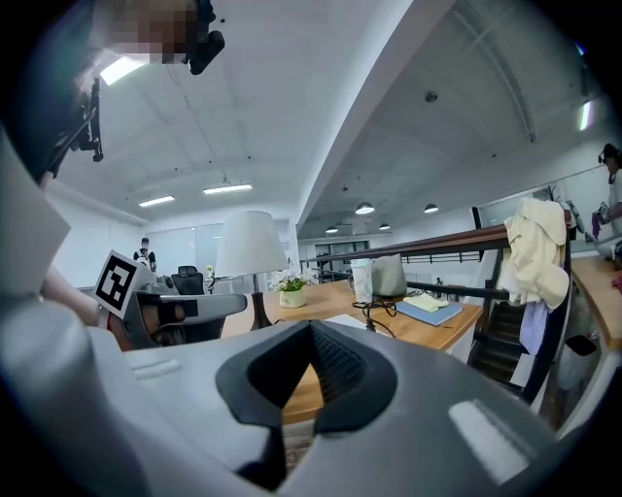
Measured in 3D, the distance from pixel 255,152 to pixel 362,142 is 2416 millimeters.
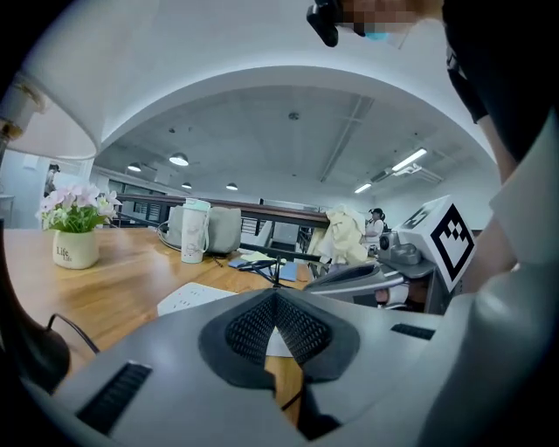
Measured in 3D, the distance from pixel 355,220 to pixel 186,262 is 650 millimeters.
